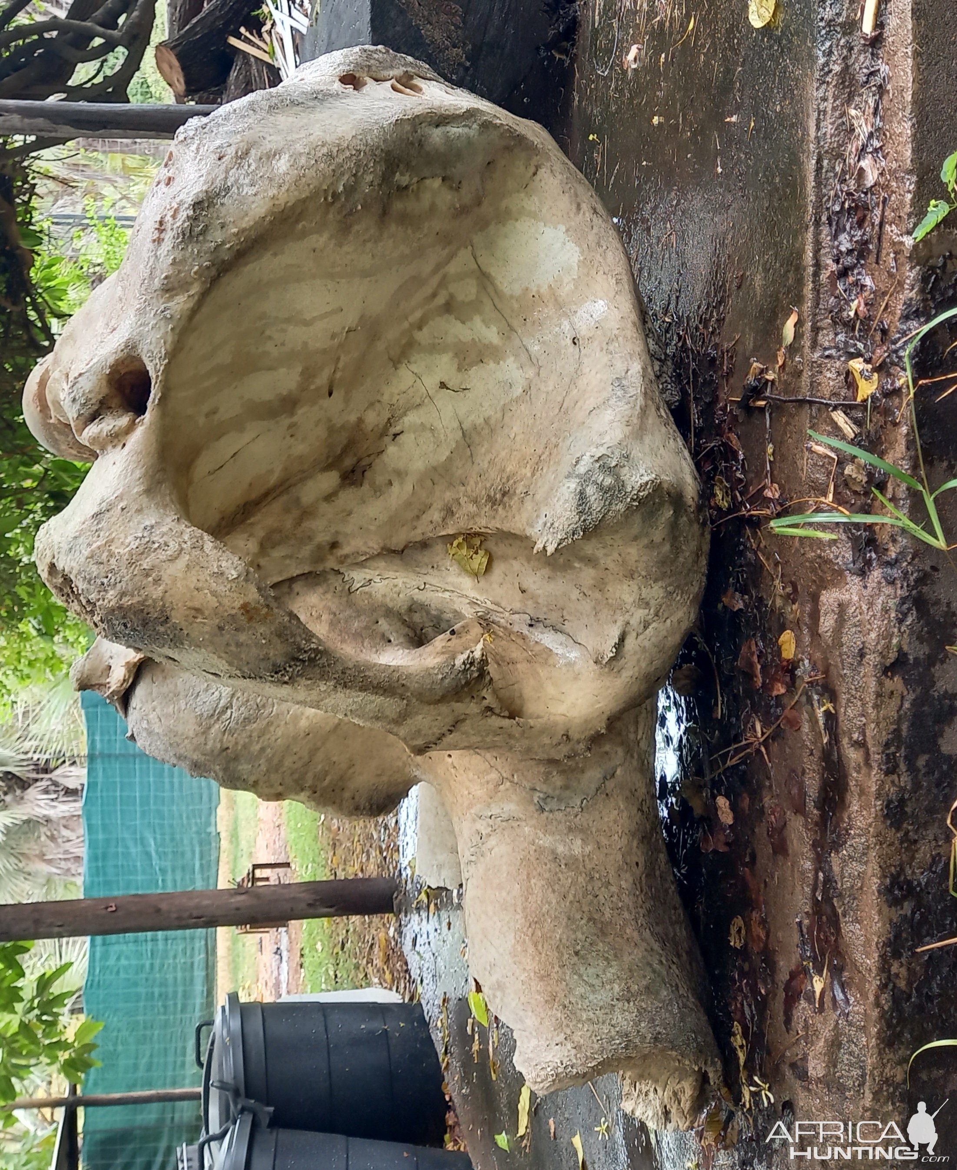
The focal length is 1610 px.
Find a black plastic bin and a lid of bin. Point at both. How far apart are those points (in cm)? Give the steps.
Black plastic bin: at (328, 1068), depth ≈ 457.0 cm
Lid of bin: at (223, 1065), depth ≈ 445.3 cm
Difference across the image ≈ 28.0 cm
Depth difference = 457.0 − 445.3 = 11.7 cm
Straight-line distance = √(difference across the image² + depth difference²) = √(28.0² + 11.7²) = 30.3 cm
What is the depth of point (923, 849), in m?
2.554
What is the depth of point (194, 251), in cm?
242.9
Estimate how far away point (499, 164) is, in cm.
264.2
